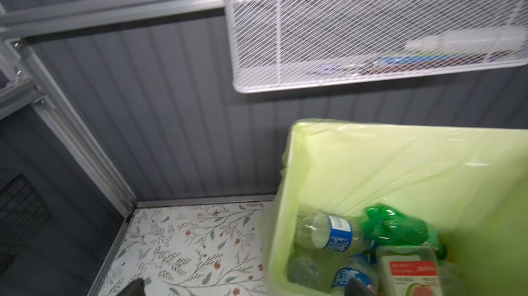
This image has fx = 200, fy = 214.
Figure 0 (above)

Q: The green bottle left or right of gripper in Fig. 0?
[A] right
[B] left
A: [A]
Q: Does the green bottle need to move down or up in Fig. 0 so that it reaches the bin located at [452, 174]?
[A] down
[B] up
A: [B]
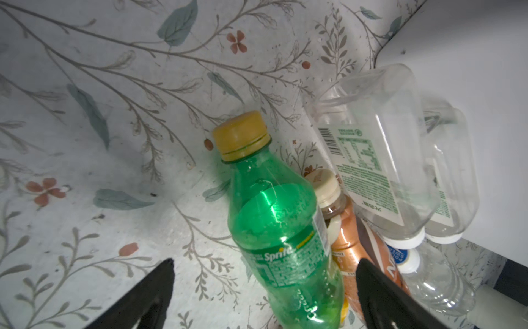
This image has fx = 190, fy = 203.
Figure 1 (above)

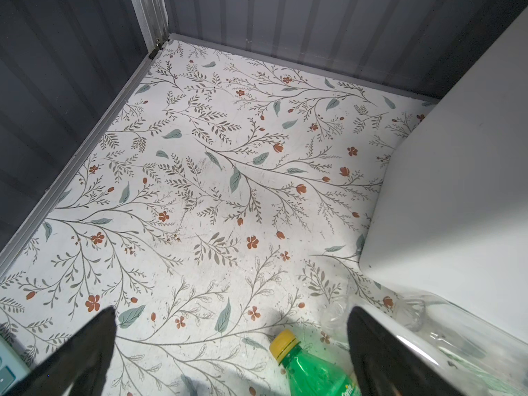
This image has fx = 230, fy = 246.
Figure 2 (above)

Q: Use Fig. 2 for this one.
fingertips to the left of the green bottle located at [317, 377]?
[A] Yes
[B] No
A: [A]
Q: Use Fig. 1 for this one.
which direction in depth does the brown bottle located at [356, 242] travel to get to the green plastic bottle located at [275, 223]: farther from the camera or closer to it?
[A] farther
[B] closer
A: [B]
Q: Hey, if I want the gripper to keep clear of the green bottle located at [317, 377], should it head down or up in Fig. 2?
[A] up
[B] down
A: [A]
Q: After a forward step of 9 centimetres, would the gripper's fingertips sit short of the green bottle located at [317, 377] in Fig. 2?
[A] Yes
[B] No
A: [B]
